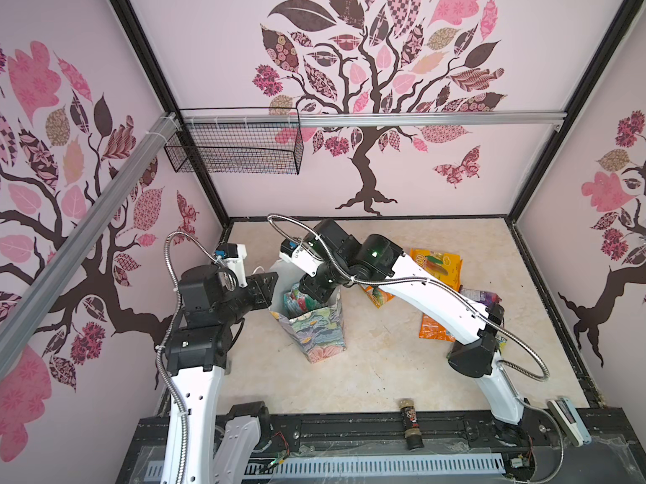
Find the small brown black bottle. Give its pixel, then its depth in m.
(407, 406), 0.766 m
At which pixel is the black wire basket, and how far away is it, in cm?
(215, 138), 95.6 cm
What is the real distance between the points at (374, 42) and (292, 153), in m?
0.361
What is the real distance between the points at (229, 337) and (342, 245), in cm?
24.7
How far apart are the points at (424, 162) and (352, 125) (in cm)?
29.6
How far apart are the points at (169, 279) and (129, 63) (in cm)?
64.2
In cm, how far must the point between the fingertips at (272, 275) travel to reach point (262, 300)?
11.0
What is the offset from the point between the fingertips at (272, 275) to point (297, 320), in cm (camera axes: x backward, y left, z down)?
3.0, -6.3, 9.7
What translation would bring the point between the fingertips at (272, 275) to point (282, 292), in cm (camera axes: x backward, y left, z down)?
-12.6, 0.8, 5.9
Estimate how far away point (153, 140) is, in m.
0.792
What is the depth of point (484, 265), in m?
1.095
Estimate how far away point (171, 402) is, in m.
0.424
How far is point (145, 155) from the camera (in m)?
0.753
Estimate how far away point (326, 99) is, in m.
0.912
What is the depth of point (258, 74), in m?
0.848
